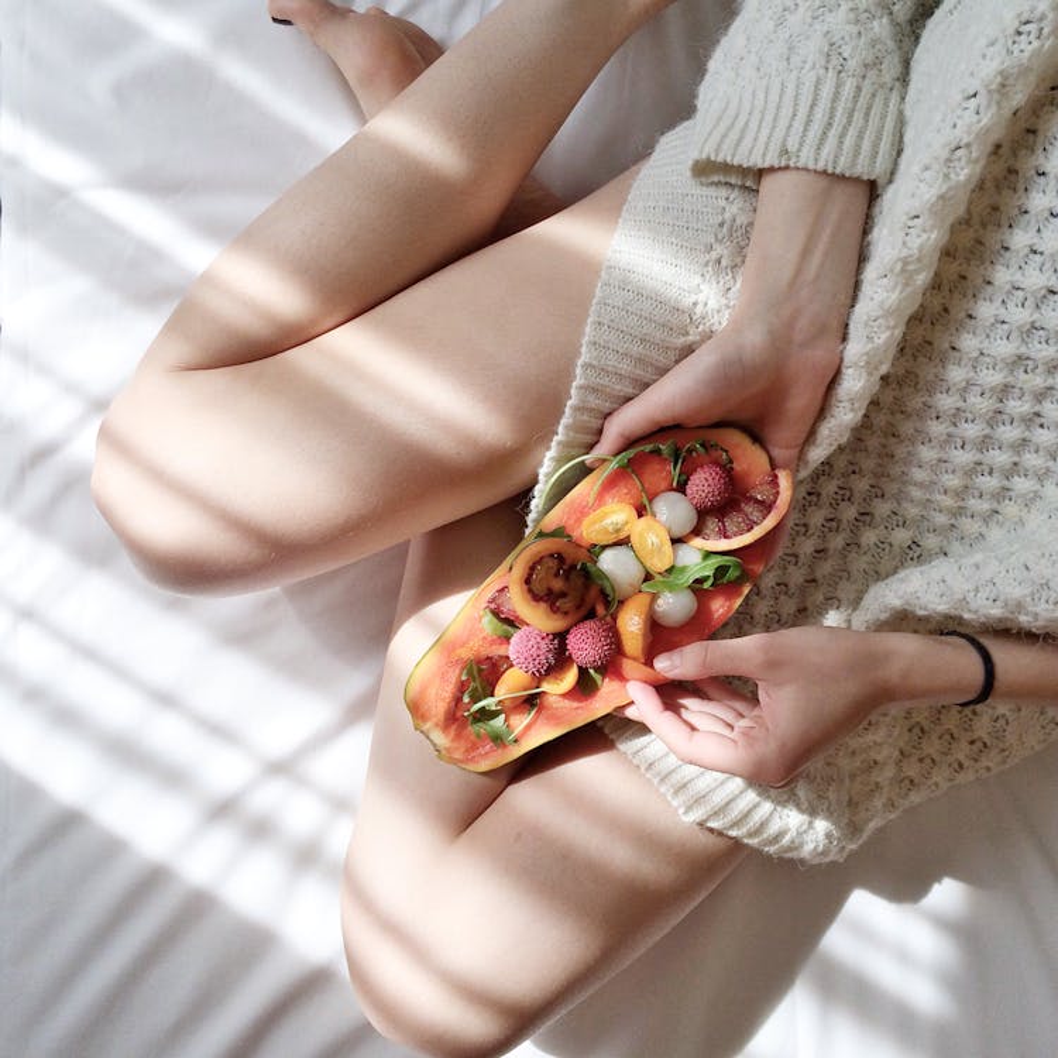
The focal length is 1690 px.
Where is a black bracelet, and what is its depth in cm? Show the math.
Pixel: (985, 662)
Edge pixels: (968, 632), (986, 700)
Apparent size = √((986 - 968)² + (700 - 632)²) = 70 px
Real size ≈ 4.2 cm
Depth = focal length · real size / apparent size = 1690 · 4.2 / 70 = 101.4 cm
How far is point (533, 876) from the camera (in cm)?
105.8
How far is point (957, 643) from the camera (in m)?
1.01
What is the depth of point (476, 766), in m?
1.04
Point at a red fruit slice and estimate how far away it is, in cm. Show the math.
Pixel: (745, 515)
Edge pixels: (694, 546), (792, 483)
Apparent size = √((792 - 694)² + (546 - 483)²) = 117 px
Real size ≈ 7.1 cm
Depth = focal length · real size / apparent size = 1690 · 7.1 / 117 = 102.6 cm
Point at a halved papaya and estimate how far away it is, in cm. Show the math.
Pixel: (566, 593)
Edge pixels: (433, 745), (746, 435)
Apparent size = √((746 - 433)² + (745 - 435)²) = 441 px
Real size ≈ 27.0 cm
Depth = focal length · real size / apparent size = 1690 · 27.0 / 441 = 103.5 cm
